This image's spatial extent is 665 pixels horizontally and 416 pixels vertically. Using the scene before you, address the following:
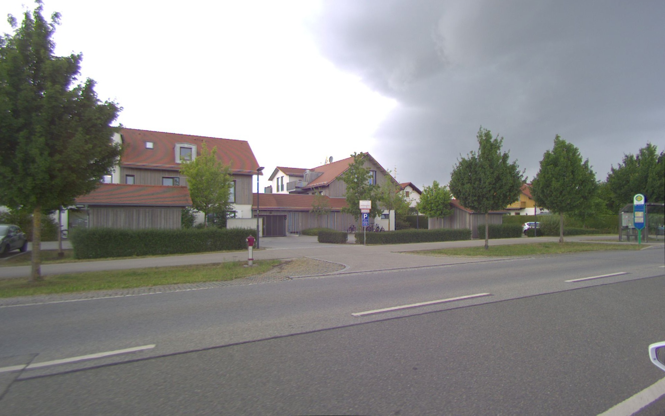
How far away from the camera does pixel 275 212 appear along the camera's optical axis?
35750 millimetres

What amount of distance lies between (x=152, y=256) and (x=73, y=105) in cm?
719

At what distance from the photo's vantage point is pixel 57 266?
12.4 m

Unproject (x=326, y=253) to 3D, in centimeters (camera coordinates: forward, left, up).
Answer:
(1541, 37, -188)

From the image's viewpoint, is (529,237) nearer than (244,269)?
No

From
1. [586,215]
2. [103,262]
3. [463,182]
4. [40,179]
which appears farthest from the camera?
[586,215]

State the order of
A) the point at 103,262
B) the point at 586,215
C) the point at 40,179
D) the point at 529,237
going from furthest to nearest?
the point at 586,215
the point at 529,237
the point at 103,262
the point at 40,179

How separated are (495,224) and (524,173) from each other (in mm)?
11124

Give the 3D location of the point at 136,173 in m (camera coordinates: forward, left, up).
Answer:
(29.47, 17.18, 3.10)

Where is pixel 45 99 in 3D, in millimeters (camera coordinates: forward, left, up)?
(8194, 6958, 2562)

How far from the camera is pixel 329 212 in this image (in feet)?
127

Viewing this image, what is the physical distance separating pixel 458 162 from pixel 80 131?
17312 millimetres

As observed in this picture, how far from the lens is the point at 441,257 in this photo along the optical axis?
13.1 meters

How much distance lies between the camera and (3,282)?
32.1 feet

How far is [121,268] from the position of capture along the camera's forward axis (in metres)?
11.7

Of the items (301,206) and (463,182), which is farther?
(301,206)

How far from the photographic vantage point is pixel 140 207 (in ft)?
56.5

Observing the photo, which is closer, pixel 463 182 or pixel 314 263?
pixel 314 263

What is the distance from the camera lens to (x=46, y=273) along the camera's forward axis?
1090 cm

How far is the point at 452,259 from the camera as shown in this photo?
1233 centimetres

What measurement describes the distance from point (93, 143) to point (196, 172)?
1042cm

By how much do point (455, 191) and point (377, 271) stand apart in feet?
37.9

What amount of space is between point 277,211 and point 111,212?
19845mm
